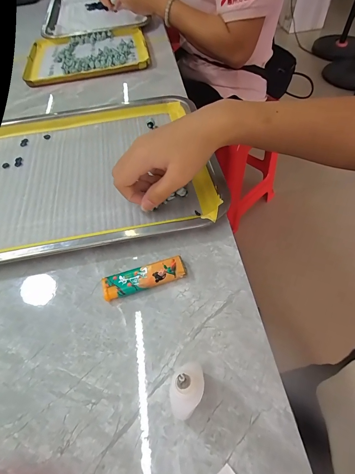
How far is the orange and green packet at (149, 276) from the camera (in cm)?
24.6
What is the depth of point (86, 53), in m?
0.525
